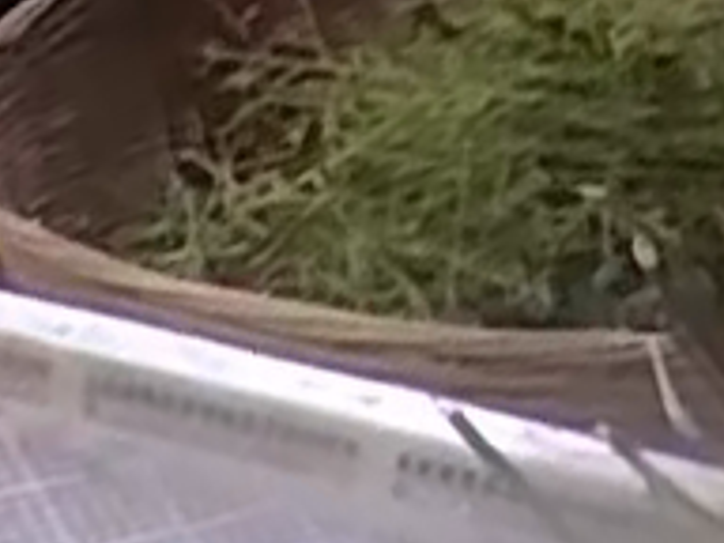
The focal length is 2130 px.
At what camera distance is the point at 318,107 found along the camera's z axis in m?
1.193

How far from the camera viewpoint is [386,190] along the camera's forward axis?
1087mm

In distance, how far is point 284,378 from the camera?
0.783 meters

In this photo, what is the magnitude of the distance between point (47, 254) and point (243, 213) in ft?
0.818

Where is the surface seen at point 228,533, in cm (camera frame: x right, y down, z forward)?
(-4.7, 9.3, 75.2)

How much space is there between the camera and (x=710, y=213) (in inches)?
41.31

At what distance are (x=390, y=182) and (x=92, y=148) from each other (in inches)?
11.10

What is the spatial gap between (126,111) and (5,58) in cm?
13.2

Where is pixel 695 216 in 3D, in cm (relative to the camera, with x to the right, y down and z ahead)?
(15.7, -2.6, 105.3)

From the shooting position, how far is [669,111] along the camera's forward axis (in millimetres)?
1044

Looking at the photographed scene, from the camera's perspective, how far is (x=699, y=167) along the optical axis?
3.440ft

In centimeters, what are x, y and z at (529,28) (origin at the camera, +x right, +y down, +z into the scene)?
(8.0, -11.9, 106.9)

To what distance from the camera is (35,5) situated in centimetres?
122.2

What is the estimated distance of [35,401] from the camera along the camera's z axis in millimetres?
801

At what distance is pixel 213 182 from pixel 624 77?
273 mm

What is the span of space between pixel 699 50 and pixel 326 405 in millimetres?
355

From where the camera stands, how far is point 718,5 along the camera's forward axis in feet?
3.475
